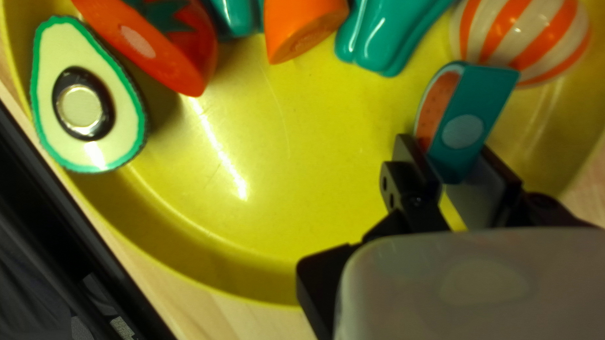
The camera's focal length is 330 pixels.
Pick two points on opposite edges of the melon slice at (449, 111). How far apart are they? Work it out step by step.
True size ≈ 3.1 cm
Endpoints: (422, 97), (489, 132)
Size in the image = sqrt((489 - 422)^2 + (132 - 97)^2) = 76 px
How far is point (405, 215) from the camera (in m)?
0.107
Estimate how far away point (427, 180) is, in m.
0.117
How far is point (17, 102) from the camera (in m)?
0.172
